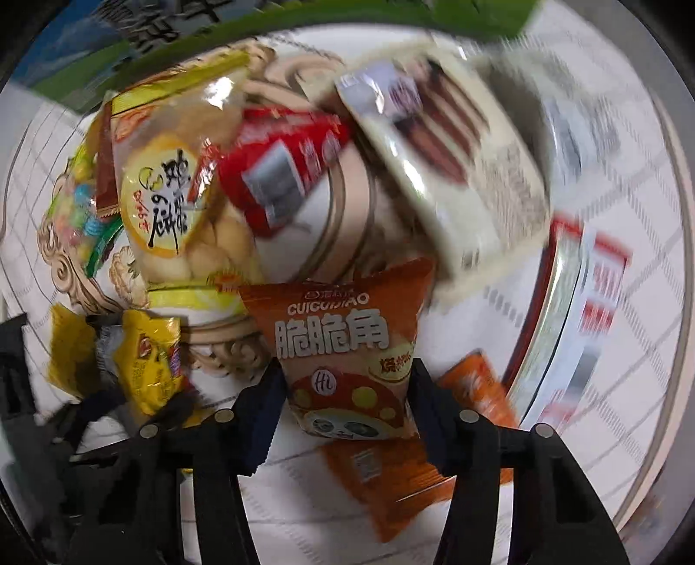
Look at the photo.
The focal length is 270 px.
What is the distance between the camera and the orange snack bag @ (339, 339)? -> 9.5cm
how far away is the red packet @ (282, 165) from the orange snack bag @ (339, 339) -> 7.0cm
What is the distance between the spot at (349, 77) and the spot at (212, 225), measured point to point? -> 9.3cm
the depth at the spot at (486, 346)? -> 11.2cm
